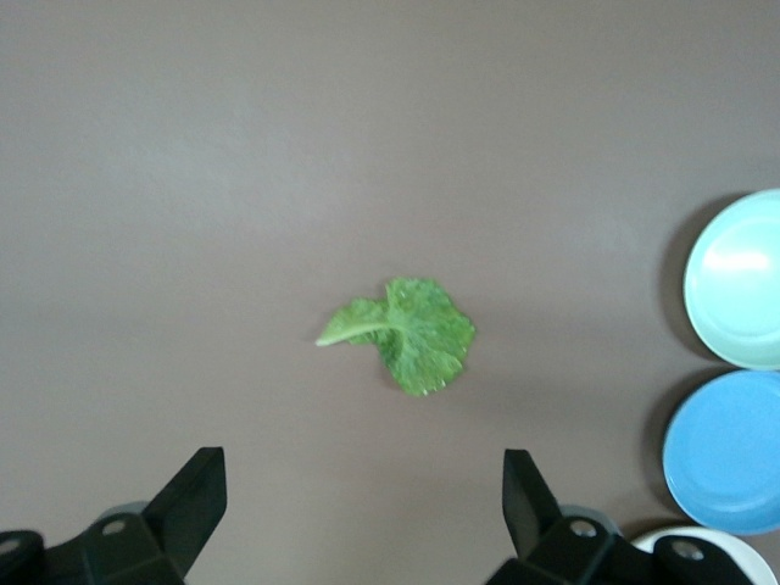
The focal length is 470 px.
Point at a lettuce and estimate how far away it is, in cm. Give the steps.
Pixel: (408, 332)
Opposite edges: (352, 301), (464, 360)
Size in the image = √((464 - 352)² + (360 - 301)²) = 127 px
True size ≈ 14.4 cm
Distance = focal length × true size / size in the image = 470 × 14.4 / 127 = 53.3 cm
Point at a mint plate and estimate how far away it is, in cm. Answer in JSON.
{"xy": [739, 280], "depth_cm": 53.0}
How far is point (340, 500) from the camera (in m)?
0.57
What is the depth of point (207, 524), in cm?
13.7
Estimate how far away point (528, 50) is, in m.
0.51
